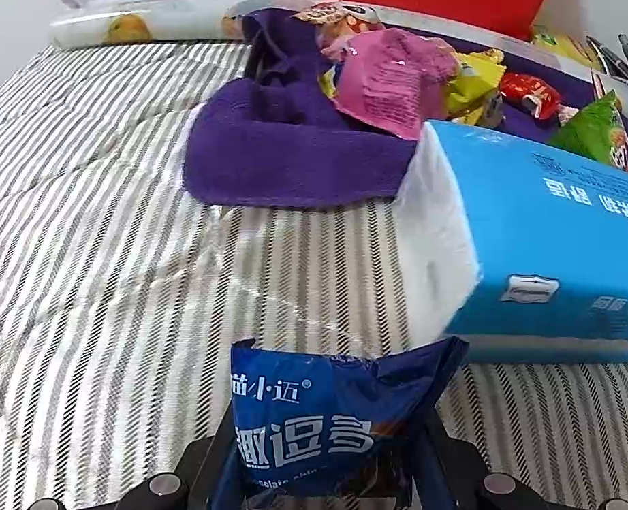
- How far away does point (505, 46) sit from the point where this was shot?
- 33.3 centimetres.
- Could you check which is nearer to the camera, point (192, 16) or point (340, 305)?
- Point (340, 305).
- how far is it point (86, 336) to point (475, 82)
- 22.5 centimetres.
- What's the distance from my viewpoint to point (86, 336)?
- 14.0 centimetres.
- camera to point (431, 131) distance pls
- 15.7 centimetres.
- Depth to point (475, 82), please.
- 20.6 centimetres.
